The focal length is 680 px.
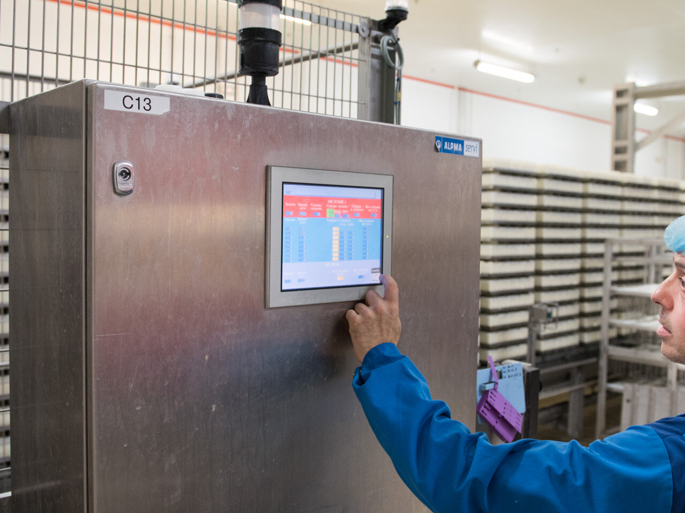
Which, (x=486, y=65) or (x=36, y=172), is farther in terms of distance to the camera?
(x=486, y=65)

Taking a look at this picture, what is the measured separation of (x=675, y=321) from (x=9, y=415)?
1.56m

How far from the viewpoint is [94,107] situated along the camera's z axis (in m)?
1.11

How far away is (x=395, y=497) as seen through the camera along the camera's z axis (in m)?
1.69

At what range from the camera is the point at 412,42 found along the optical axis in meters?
9.75

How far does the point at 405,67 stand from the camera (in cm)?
1135

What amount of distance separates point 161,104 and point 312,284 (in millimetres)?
473

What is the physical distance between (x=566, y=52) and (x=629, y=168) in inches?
142

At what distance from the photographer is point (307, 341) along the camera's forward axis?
4.71 ft

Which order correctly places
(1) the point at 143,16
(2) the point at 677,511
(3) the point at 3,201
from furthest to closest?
(3) the point at 3,201 > (1) the point at 143,16 > (2) the point at 677,511

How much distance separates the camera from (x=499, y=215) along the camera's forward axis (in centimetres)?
480

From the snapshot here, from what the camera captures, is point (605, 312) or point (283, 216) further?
point (605, 312)

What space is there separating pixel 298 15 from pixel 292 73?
273 mm

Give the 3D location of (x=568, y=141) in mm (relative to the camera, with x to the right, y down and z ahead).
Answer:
(5339, -2720, 15971)

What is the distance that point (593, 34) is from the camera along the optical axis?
932cm

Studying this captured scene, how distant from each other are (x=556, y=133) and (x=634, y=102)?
26.0 ft

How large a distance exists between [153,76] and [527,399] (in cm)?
403

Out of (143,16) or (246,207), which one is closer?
(246,207)

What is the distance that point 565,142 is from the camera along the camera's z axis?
15865 millimetres

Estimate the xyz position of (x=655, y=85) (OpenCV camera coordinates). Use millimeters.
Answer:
(3530, -1934, 7599)

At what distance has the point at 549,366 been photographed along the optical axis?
5340 millimetres

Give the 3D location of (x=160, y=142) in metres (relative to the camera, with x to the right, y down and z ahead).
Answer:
(-0.31, -0.20, 1.19)

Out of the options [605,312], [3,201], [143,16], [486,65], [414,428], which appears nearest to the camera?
[414,428]
